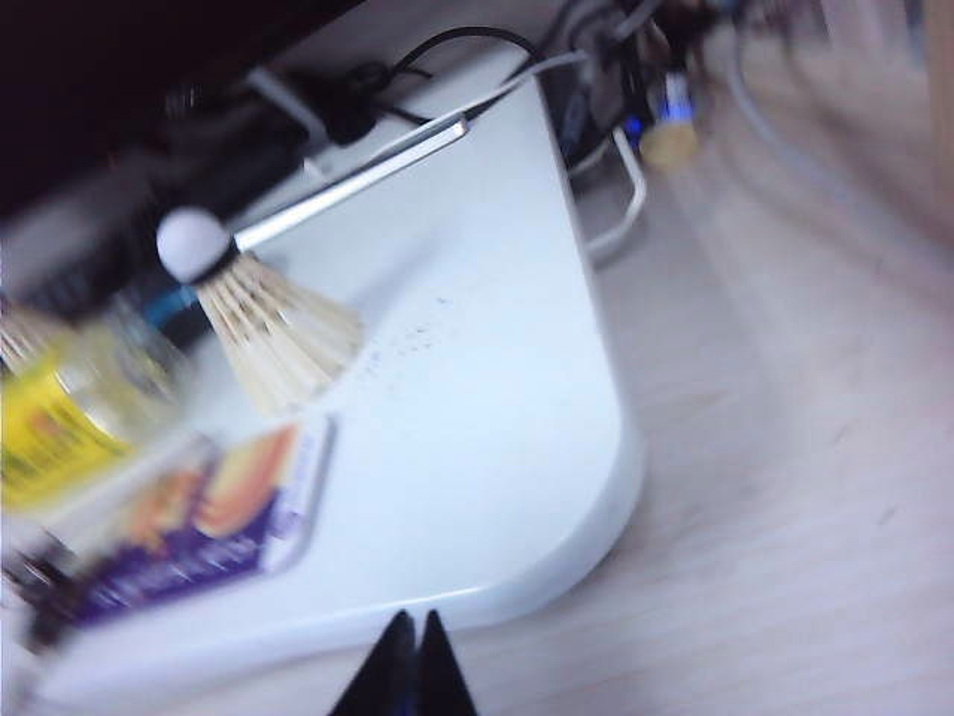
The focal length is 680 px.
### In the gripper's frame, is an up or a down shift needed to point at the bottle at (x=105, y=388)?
Down.

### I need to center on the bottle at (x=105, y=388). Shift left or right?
Left.

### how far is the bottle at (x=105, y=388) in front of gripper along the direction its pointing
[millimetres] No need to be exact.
~194 millimeters.

